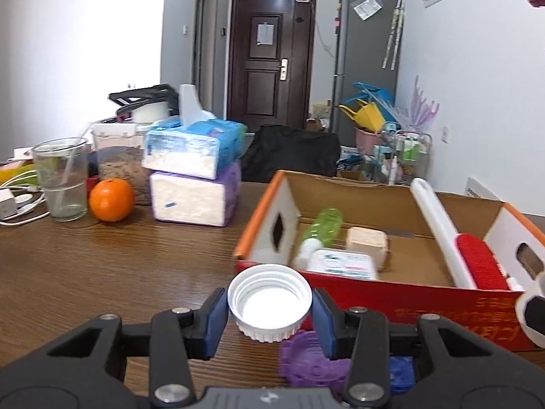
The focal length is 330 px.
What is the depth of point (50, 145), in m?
0.397
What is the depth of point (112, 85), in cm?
245.1
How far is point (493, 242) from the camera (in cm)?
39.2
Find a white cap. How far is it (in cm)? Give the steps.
Location: (268, 298)
Endpoints: (269, 263), (269, 341)
Apparent size = 341 - 263 = 78 px
Real size ≈ 3.4 cm
Distance = focal length * real size / apparent size = 330 * 3.4 / 78 = 14.4 cm
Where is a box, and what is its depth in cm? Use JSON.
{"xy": [370, 207], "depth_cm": 42.8}
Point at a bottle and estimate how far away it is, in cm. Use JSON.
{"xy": [323, 231], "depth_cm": 37.4}
